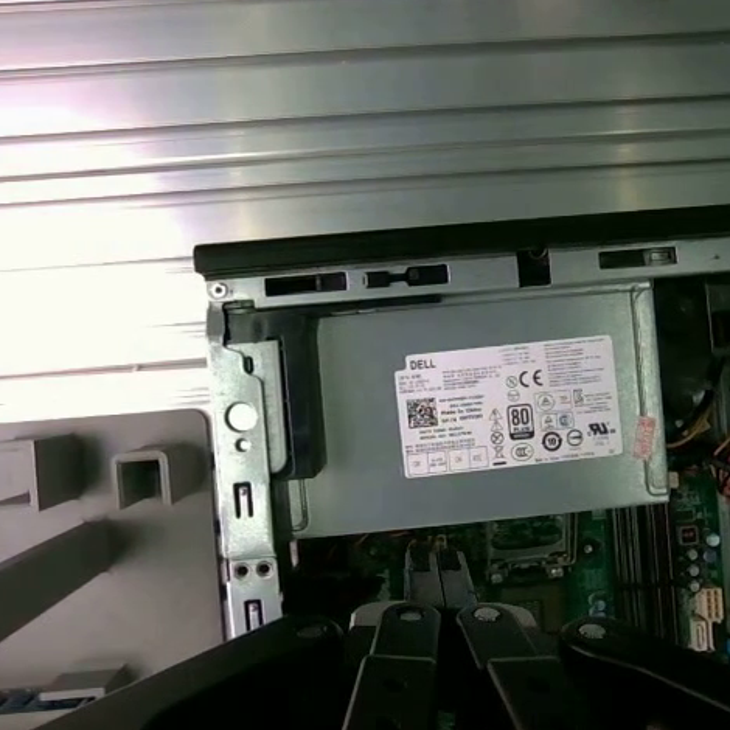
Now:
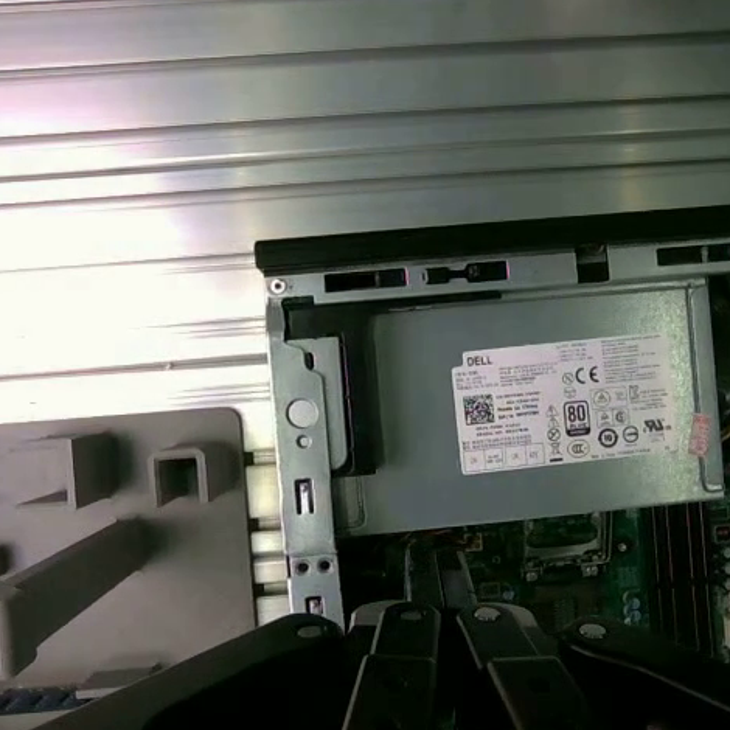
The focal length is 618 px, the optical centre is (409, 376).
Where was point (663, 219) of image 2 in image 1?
[605, 223]
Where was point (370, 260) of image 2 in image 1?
[311, 263]
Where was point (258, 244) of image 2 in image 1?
[198, 248]
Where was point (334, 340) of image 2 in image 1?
[274, 344]
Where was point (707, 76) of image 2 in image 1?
[674, 78]
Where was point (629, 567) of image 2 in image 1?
[595, 569]
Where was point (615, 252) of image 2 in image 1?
[557, 255]
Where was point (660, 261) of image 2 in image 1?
[602, 265]
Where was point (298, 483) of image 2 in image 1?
[237, 487]
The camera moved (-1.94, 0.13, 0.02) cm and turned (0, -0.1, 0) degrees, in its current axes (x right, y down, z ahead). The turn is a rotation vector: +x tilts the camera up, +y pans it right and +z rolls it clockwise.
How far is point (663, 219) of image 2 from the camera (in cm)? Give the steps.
Same point in image 1: (605, 223)
Lens distortion: small
With the camera's turn undone = (605, 223) rotated by (0, 0.1, 0) degrees = (606, 223)
Parallax in x = 606 - 663 = -57 px
Pixels from centre = 606 - 409 = 197 px
Depth = (focal length * move right - pixels from centre * move ahead) / parallax = (618 * (-1.94) - 197 * 0.02) / (-57) = (-1198.92 - 3.94) / (-57) = -1202.86 / (-57) = 21.1 cm
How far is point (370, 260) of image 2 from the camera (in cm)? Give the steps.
Same point in image 1: (311, 263)
Lens distortion: small
With the camera's turn undone = (311, 263) rotated by (0, 0.1, 0) degrees = (312, 263)
Parallax in x = 312 - 370 = -58 px
Pixels from centre = 312 - 409 = -97 px
Depth = (focal length * move right - pixels from centre * move ahead) / parallax = (618 * (-1.94) - (-97) * 0.02) / (-58) = (-1198.92 - (-1.94)) / (-58) = -1196.98 / (-58) = 20.6 cm
